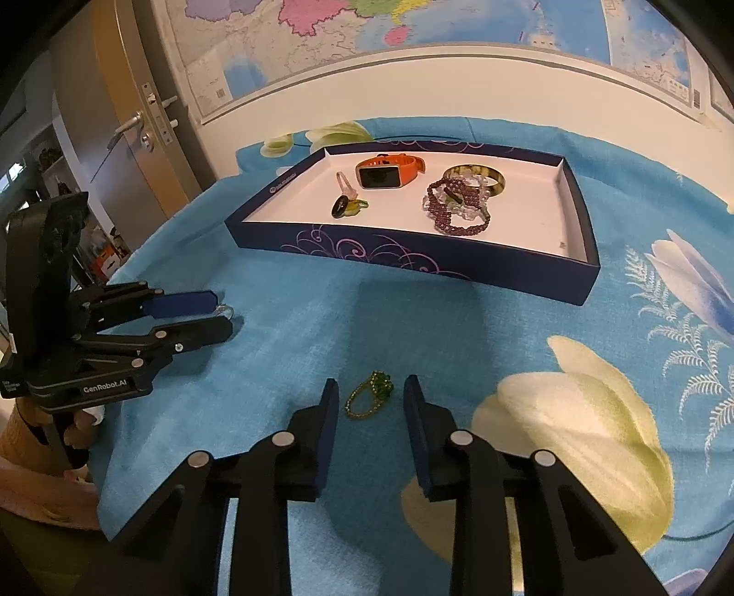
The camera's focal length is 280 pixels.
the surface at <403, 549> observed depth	3.2 in
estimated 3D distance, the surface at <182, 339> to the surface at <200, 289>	4.2 in
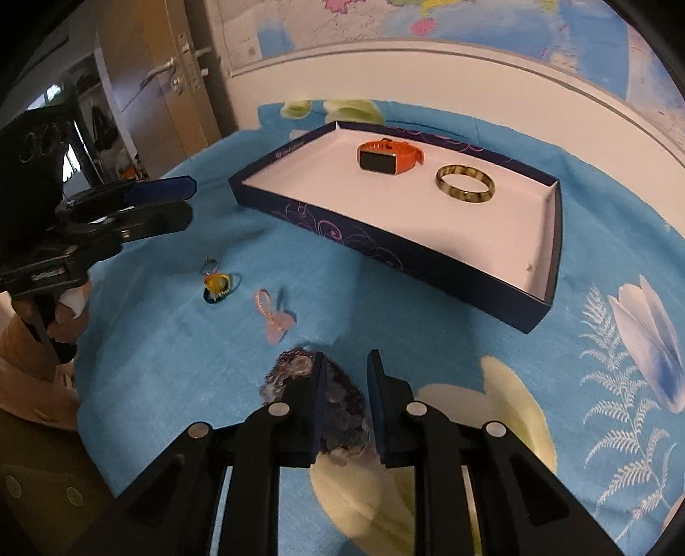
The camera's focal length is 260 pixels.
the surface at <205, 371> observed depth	5.8 in
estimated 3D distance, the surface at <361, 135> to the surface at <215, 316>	11.4 in
